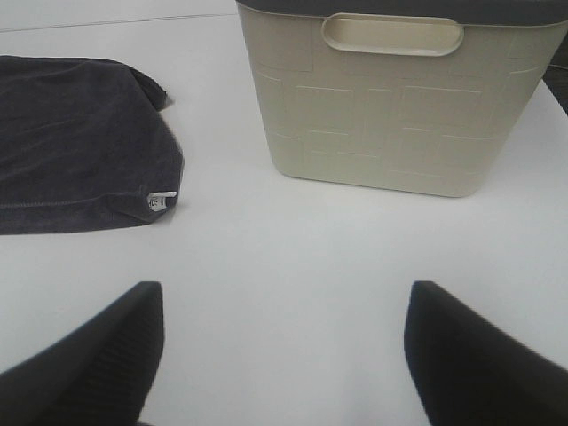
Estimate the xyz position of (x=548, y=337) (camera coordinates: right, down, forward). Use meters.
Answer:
(0.203, 0.108, 0.345)

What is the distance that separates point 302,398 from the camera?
1.073 ft

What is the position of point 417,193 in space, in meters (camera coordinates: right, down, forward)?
(0.133, -0.005, 0.445)

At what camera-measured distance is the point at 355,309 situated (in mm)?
370

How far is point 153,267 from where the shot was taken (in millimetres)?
410

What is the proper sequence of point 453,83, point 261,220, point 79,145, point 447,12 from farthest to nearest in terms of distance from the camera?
1. point 79,145
2. point 261,220
3. point 453,83
4. point 447,12

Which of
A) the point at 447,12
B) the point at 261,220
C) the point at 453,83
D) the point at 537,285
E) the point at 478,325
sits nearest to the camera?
the point at 478,325

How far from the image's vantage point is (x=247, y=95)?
1.871ft

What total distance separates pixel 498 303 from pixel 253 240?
216 mm

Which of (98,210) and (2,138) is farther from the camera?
(2,138)

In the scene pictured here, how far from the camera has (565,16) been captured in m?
0.269

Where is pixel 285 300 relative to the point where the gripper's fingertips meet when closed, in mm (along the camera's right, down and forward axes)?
(1, 56, 259)

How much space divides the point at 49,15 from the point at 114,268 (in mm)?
500

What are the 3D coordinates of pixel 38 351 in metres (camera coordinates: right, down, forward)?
(-0.200, 0.125, 0.365)

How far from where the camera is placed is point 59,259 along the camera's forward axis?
1.387 ft

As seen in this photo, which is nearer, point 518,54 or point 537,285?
point 518,54

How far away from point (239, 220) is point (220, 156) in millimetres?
96

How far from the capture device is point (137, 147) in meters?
0.507

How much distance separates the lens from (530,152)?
18.62 inches

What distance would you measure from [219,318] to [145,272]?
0.284 ft

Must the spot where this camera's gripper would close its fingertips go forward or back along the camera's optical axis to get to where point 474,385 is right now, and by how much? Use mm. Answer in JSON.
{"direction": "back", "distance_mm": 36}

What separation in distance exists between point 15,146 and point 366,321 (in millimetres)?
435

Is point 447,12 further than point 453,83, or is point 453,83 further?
point 453,83

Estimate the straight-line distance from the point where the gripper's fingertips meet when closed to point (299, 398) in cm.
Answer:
23.7

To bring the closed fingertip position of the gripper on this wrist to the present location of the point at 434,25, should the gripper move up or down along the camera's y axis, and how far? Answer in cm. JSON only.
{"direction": "up", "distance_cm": 14.2}

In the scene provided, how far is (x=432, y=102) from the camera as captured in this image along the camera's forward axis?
0.338 metres

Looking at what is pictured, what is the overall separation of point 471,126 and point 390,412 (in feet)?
0.729
